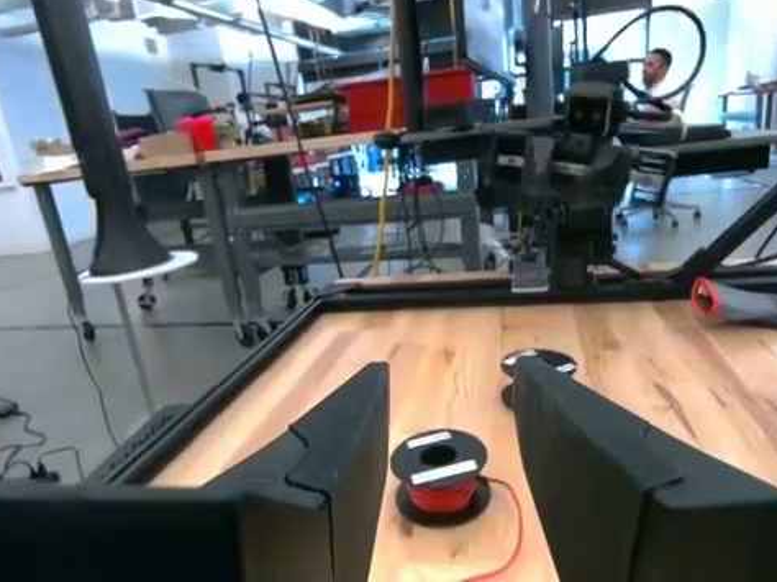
In the tool frame, the up-or-down offset from the tool line to the round black reel @ <441, 453> is 7.1 in down.
Along the gripper's pointing direction, the round black reel @ <441, 453> lies ahead of the fingertips by 8.5 in.
